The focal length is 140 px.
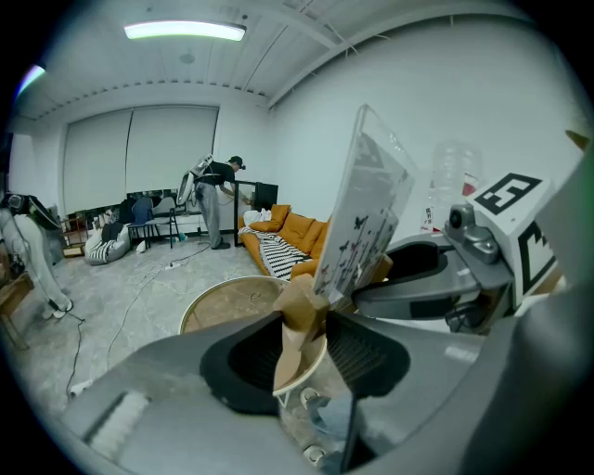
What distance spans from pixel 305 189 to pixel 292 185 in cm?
32.2

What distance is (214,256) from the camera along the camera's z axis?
174.6cm

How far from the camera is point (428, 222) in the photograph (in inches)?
19.46

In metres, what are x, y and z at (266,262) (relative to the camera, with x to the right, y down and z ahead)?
(-0.276, 0.187, 1.127)

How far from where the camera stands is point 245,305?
0.73 meters

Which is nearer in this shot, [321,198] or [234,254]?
[321,198]

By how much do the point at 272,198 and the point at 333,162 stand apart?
126.2 centimetres

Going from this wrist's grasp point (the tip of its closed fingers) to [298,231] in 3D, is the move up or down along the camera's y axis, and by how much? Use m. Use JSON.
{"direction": "up", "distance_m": 0.138}

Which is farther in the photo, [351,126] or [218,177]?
[218,177]

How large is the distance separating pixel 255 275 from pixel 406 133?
184.9 centimetres

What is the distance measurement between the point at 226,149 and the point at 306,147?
1.56 meters

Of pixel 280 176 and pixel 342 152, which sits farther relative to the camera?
pixel 280 176

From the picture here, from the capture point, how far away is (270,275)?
101.2 cm

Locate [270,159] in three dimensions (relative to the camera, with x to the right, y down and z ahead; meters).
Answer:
(-0.566, -1.534, 2.417)

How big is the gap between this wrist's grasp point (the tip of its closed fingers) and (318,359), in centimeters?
41.9

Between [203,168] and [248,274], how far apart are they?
5.018 ft

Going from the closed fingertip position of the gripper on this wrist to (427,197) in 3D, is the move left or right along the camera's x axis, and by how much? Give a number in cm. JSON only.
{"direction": "right", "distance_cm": 57.2}

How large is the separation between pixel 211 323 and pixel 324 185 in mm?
1456

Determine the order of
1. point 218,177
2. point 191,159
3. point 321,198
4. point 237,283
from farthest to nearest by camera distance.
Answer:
1. point 191,159
2. point 218,177
3. point 321,198
4. point 237,283

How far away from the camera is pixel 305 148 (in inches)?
61.24

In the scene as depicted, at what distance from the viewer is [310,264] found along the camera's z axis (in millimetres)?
803

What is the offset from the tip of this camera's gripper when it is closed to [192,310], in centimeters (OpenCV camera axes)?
(-47.5, 25.4, 37.0)

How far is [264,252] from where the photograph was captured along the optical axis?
49.90 inches

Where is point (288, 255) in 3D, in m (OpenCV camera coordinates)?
(-0.107, 0.142, 1.222)

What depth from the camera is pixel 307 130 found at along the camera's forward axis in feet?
4.86

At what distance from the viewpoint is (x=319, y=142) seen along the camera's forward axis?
4.437 ft

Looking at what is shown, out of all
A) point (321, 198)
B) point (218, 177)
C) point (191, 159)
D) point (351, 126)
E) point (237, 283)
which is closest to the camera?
point (237, 283)
